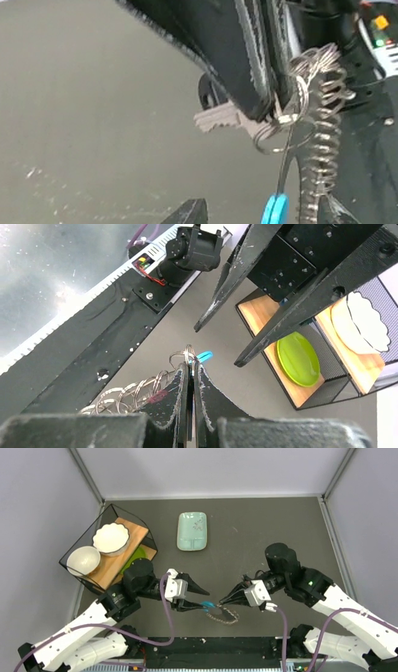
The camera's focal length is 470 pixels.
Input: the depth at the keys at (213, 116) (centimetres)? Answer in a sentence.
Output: Relative to the camera, the keys at (213, 116) sits at a depth of 18.6 cm.
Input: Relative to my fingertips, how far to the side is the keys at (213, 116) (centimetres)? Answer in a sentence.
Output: The side offset from the fingertips to the keys at (213, 116) works out to 1.8 cm to the left.
